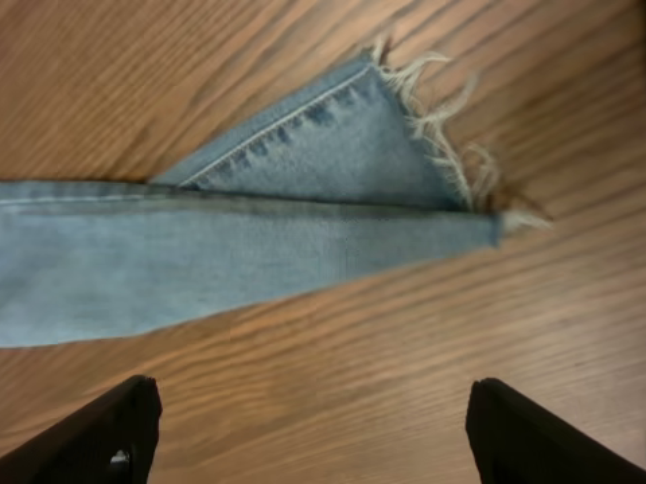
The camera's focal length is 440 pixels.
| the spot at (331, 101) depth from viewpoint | 0.201 metres |
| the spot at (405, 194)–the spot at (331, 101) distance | 0.055 metres |
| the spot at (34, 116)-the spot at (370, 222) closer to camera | The spot at (370, 222) |
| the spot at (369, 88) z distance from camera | 0.194 metres |
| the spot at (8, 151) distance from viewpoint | 0.267 metres |
